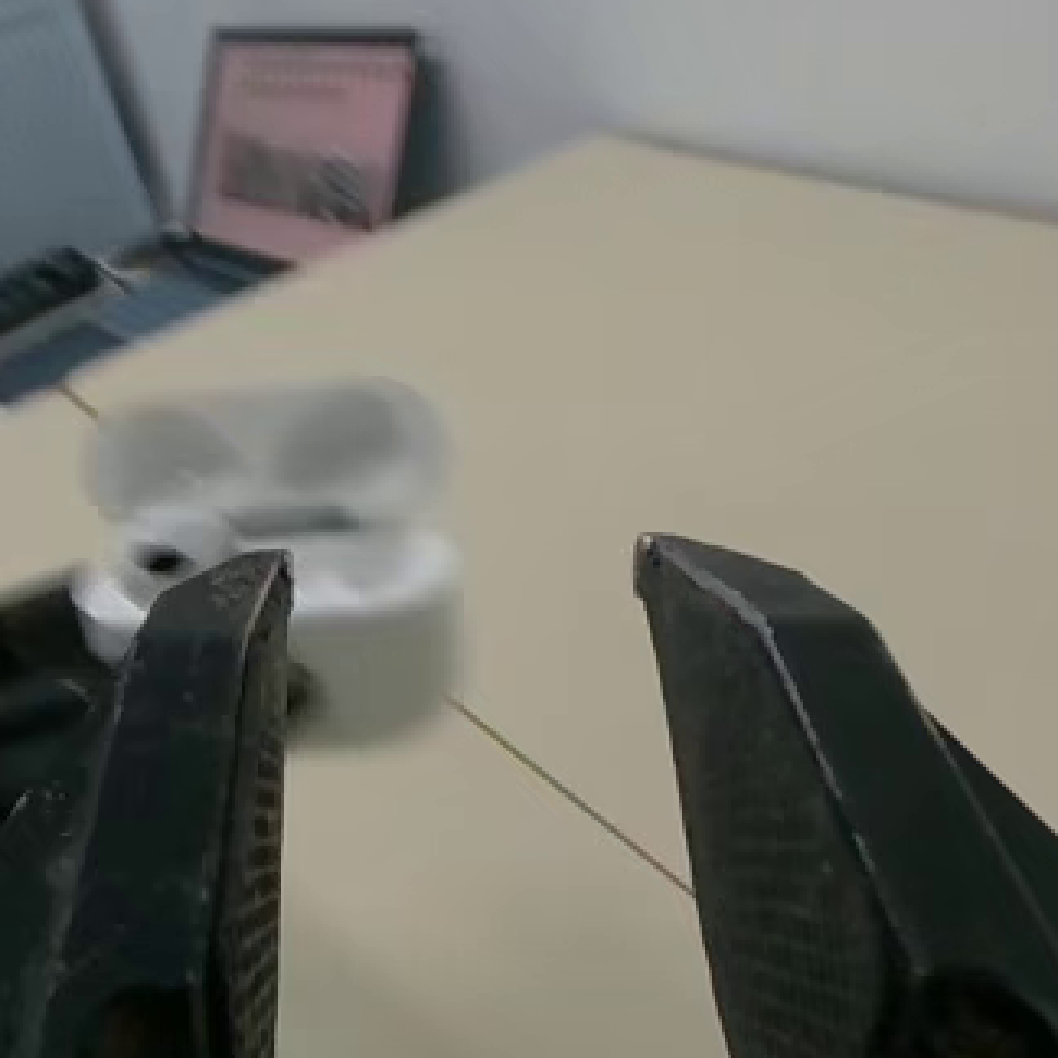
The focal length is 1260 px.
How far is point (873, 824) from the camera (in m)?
0.06
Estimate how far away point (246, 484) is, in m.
0.19
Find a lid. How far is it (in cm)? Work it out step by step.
Pixel: (305, 455)
Opposite edges: (85, 465), (444, 450)
Span in the image = sqrt((444 - 85)^2 + (465 - 450)^2) = 359 px
Actual span: about 5.4 cm
Depth = focal length * actual span / span in the image = 1260 * 5.4 / 359 = 19.0 cm
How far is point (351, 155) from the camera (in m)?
1.06
